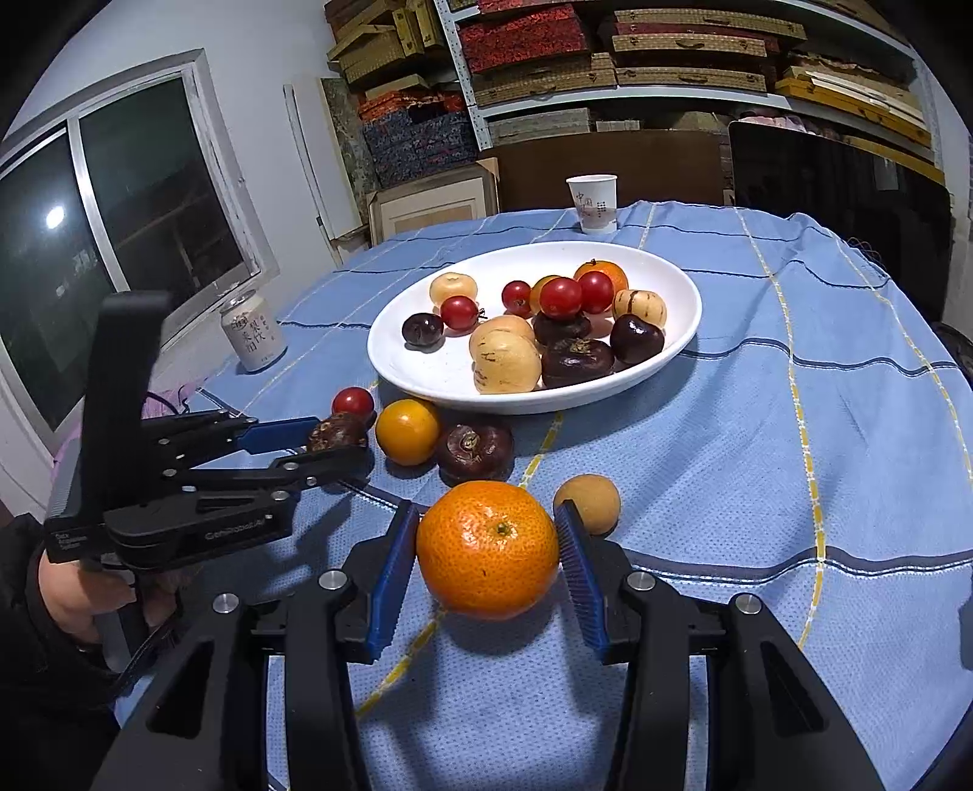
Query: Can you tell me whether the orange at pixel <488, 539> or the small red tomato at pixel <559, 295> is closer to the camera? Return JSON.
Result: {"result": "orange"}
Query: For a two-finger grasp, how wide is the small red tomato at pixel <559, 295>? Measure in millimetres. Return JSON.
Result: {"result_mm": 27}
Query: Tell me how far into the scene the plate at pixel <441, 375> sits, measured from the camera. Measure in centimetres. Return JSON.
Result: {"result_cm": 26.7}
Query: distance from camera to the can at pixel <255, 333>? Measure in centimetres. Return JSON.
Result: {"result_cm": 37.3}
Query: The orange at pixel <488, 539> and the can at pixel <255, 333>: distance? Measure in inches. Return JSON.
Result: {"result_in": 16.0}
